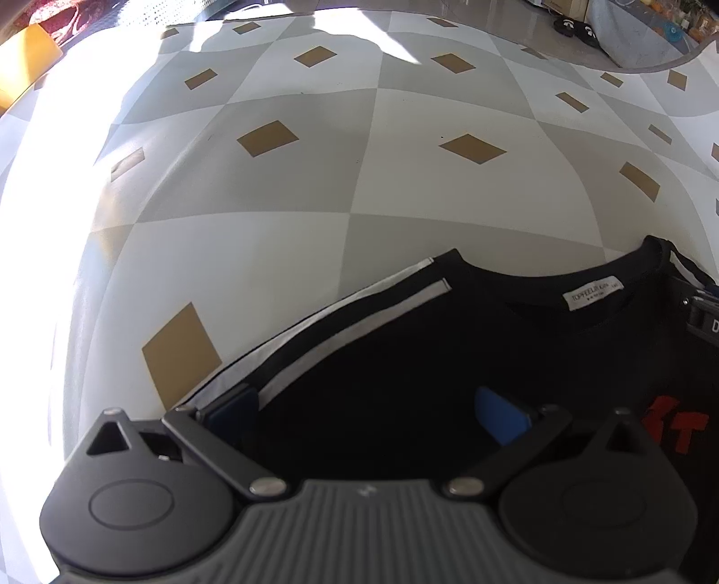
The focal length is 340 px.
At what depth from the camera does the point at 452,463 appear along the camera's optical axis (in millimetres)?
128

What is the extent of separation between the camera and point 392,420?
0.134 metres

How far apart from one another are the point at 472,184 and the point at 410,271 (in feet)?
0.298

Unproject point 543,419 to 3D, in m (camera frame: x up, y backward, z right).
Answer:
(-0.032, -0.085, 0.052)

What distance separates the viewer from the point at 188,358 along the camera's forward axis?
158mm

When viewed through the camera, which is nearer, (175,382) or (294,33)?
(175,382)

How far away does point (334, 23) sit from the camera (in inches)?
14.66

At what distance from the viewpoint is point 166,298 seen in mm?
173

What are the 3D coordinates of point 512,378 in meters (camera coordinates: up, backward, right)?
(-0.031, -0.138, 0.065)

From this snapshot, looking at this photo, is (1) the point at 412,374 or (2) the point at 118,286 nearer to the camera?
(1) the point at 412,374

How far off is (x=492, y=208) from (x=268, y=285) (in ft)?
0.461

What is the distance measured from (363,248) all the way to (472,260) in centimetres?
6.0

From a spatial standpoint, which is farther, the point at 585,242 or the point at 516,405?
the point at 585,242

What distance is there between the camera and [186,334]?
0.164 metres

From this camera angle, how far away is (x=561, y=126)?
277 millimetres

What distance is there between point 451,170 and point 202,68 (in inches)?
16.12

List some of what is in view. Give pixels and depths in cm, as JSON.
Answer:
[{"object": "white neck label", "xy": [592, 297], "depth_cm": 15.5}]

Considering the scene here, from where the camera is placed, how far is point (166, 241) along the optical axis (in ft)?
0.628
